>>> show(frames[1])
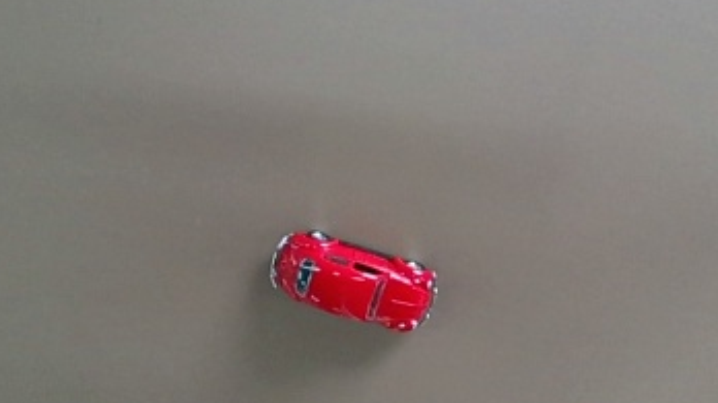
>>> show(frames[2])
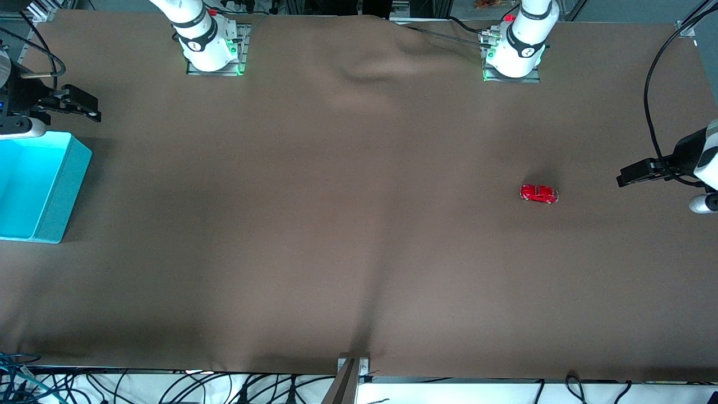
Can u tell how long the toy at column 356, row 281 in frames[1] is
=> 11.0 centimetres
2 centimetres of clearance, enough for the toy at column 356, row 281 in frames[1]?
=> no
